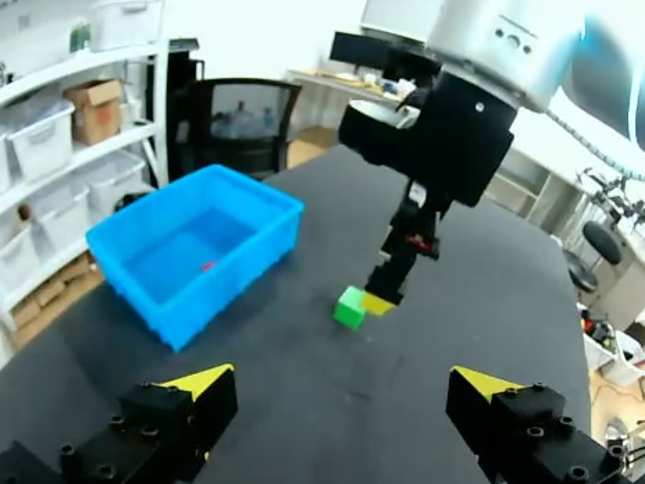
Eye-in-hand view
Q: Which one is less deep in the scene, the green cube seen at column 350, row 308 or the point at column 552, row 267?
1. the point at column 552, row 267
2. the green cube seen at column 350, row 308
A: 2
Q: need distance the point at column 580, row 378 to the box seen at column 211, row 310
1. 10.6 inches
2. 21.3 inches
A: 2
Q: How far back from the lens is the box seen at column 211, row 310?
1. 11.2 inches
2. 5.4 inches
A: 1
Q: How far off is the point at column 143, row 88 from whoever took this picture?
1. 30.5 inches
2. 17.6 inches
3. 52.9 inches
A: 3
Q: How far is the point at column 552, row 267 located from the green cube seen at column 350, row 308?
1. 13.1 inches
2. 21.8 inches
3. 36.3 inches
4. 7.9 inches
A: 2
